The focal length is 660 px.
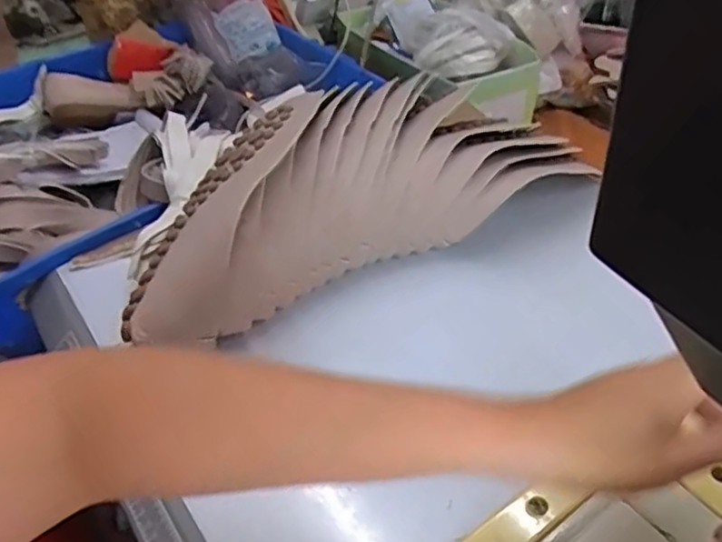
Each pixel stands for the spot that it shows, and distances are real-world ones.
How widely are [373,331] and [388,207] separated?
0.113m

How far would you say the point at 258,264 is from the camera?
0.509 m

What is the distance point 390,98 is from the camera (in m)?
0.604

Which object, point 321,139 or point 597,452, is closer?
point 597,452

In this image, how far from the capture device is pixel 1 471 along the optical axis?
10.50 inches

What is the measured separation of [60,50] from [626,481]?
103.0 cm

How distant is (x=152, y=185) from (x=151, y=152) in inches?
1.97

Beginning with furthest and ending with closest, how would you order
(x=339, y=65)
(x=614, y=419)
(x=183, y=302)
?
1. (x=339, y=65)
2. (x=183, y=302)
3. (x=614, y=419)

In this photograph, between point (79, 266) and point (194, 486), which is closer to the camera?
point (194, 486)

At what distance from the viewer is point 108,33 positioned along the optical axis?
39.86 inches

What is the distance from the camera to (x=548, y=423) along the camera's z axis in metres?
0.294

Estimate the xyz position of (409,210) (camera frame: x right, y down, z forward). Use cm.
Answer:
(4.1, -5.1, 56.6)

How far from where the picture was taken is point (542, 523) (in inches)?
16.39

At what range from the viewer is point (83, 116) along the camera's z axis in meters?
0.915

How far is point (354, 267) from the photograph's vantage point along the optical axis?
571mm

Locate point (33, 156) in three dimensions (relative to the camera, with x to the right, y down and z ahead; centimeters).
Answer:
(-37.9, -13.2, 76.8)

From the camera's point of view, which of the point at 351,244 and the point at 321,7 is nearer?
the point at 351,244

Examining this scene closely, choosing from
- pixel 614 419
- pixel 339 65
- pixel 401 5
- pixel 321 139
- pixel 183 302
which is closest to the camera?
pixel 614 419

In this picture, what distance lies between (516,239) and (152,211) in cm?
33.9

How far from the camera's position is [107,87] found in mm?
923

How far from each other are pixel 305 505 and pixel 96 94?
714 millimetres

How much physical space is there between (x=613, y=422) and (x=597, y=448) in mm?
14

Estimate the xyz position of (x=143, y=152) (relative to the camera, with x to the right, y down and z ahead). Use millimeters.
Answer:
(-228, -124, 694)
